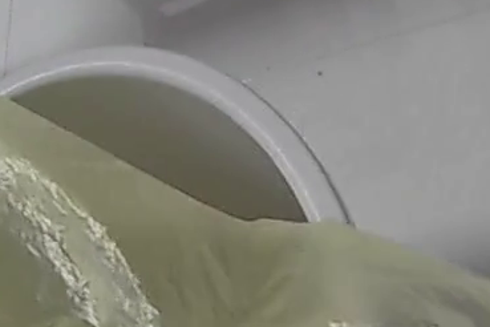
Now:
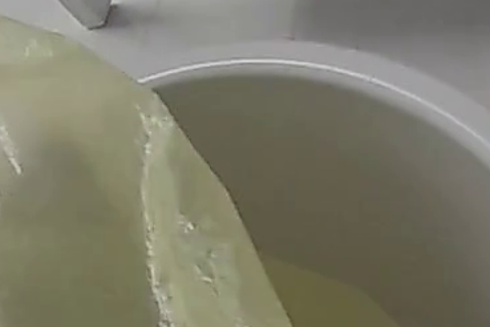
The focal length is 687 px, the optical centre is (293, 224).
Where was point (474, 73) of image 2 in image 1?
[277, 42]
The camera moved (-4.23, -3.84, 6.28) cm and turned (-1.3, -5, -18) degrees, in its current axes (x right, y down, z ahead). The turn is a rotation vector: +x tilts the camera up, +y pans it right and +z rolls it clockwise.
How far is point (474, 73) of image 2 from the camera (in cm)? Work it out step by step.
In image 1: (277, 42)
Lens distortion: too large to triangulate
Estimated depth ≈ 43.0 cm
